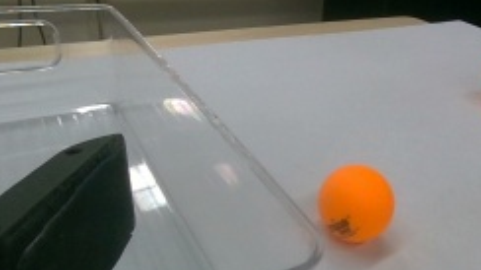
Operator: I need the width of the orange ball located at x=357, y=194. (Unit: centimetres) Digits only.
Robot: 4
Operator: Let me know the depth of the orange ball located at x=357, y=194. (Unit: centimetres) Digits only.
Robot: 21
